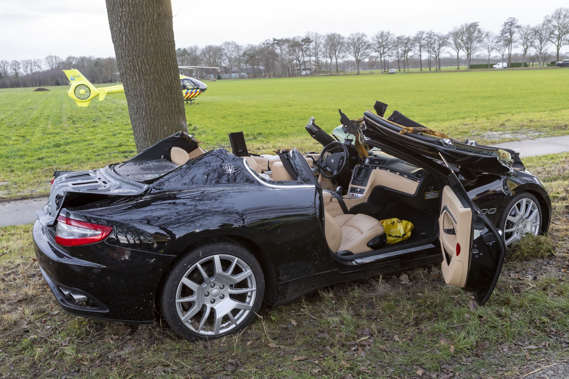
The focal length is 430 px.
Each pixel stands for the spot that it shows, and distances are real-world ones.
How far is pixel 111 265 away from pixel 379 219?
8.98 ft

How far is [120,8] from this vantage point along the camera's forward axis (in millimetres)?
5045

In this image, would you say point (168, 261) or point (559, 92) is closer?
point (168, 261)

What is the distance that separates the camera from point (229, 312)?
3045 mm

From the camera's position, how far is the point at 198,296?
2.92m

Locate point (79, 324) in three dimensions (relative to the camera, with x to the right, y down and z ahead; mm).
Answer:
(-1550, 1019, 3283)

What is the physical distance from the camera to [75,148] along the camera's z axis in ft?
47.2

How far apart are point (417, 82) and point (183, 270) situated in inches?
2101

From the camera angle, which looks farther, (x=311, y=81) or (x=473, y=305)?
(x=311, y=81)

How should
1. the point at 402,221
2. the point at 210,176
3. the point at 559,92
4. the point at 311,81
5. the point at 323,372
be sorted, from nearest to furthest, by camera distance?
1. the point at 323,372
2. the point at 210,176
3. the point at 402,221
4. the point at 559,92
5. the point at 311,81

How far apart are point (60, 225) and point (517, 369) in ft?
9.88

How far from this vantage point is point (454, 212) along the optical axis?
309 cm

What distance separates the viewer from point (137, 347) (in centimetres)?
301

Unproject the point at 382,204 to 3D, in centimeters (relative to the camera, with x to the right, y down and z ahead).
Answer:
(103, 16, 452)

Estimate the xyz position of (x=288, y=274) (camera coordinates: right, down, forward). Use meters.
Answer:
(0.03, 0.62, 3.19)

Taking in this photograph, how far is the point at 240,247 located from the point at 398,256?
4.81 ft

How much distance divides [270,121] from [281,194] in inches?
704

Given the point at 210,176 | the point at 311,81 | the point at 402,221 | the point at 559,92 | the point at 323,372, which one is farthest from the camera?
the point at 311,81

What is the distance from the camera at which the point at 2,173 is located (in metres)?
10.4

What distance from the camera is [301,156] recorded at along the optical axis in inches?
144

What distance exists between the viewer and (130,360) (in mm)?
2869

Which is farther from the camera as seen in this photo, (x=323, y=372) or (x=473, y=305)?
(x=473, y=305)

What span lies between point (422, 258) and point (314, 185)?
4.10ft
